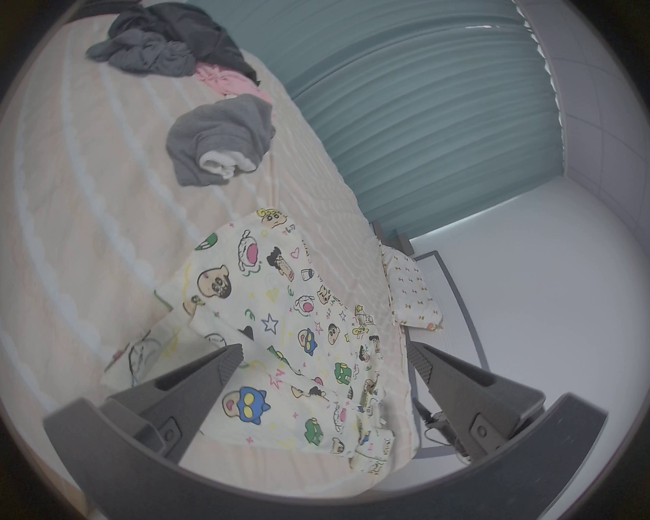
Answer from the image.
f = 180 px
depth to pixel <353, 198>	116.9 cm
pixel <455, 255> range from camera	130.1 cm
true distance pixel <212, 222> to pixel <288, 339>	19.4 cm
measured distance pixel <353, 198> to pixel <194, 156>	110.0 cm
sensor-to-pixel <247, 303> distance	20.3 cm
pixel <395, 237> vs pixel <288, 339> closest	pixel <288, 339>
